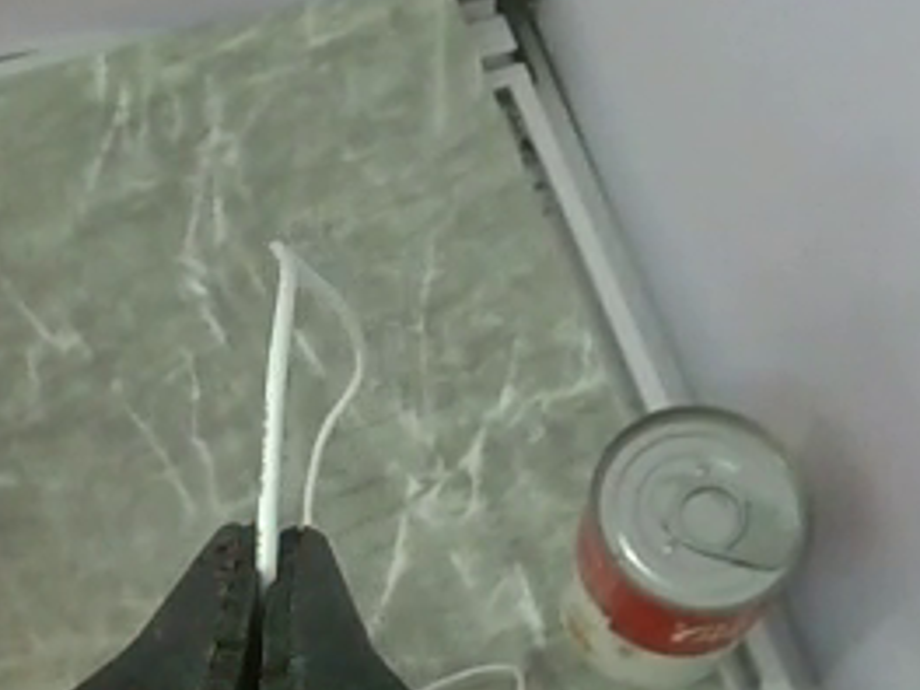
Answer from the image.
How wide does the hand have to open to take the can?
6.0 cm
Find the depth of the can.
41.7 cm
